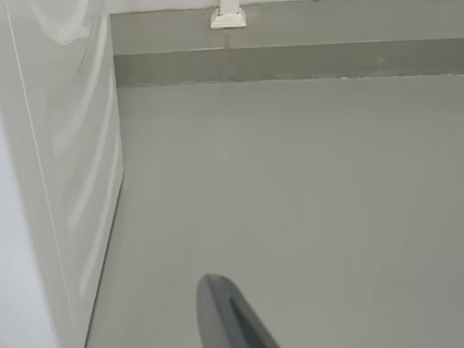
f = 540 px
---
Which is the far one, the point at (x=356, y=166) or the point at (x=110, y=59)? the point at (x=356, y=166)
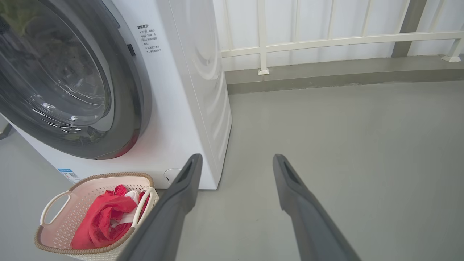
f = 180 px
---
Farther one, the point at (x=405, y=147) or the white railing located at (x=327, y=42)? the white railing located at (x=327, y=42)
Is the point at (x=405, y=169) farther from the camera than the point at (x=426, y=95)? no
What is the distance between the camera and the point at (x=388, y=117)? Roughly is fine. 708 millimeters
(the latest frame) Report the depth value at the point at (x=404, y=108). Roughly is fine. 735 millimeters
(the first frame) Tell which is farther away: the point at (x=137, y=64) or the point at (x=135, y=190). the point at (x=137, y=64)
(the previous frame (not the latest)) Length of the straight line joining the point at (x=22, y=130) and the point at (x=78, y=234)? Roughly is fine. 178 millimeters
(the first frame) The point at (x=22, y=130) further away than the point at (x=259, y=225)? no
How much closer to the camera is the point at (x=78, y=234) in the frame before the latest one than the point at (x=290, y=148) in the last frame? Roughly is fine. 150 millimeters
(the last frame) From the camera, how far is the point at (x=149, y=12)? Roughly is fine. 277 millimeters
